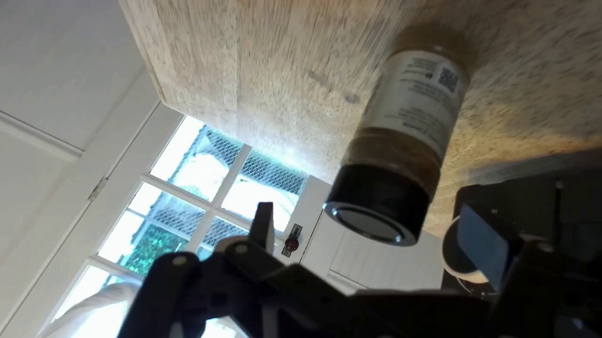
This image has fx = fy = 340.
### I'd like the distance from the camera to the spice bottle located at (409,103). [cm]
Looks like 15.4 cm.

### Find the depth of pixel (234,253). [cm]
Maybe 11.2 cm.

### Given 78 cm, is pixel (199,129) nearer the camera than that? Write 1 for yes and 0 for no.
0

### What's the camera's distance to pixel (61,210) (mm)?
Maybe 1604 mm.

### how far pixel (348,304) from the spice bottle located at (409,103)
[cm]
Roughly 10.2 cm in a straight line.

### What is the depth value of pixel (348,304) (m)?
Its depth is about 0.081 m.

